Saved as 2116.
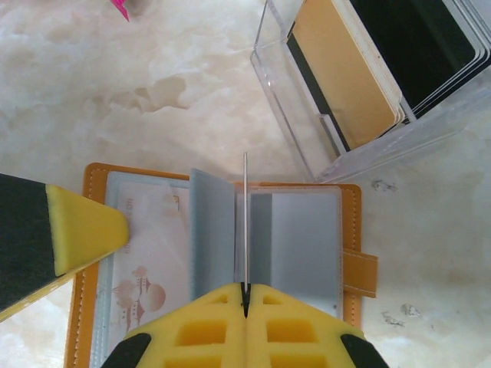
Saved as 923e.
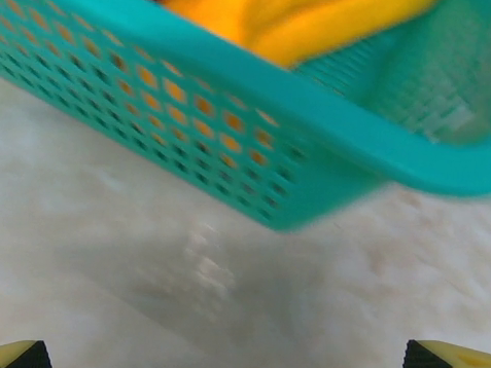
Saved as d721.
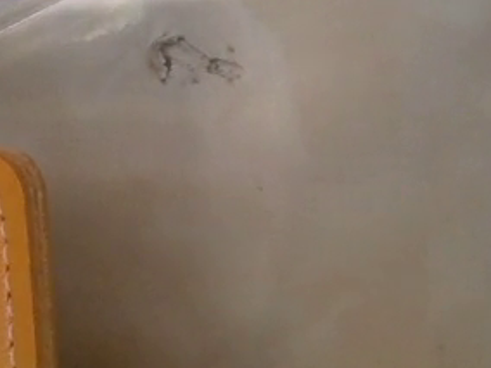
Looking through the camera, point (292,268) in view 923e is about 18.5 centimetres away.
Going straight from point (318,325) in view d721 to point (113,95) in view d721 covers 4.5 centimetres.
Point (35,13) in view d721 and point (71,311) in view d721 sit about 4.6 centimetres from each other.
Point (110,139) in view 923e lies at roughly 20.3 centimetres from the camera.
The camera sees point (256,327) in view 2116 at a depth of 6.6 centimetres.
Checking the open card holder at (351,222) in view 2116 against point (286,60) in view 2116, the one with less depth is the open card holder at (351,222) in view 2116.
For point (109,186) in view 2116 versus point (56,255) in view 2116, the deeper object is point (109,186) in view 2116.
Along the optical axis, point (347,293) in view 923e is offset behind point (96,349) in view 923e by 3.7 centimetres.
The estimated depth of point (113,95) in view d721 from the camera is 10.1 centimetres.
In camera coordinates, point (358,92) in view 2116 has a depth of 14.4 centimetres.
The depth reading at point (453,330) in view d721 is 9.7 centimetres.
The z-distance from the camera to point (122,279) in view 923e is 16.5 centimetres.
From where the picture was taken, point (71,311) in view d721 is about 10.6 centimetres away.
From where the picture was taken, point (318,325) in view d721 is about 10.0 centimetres away.
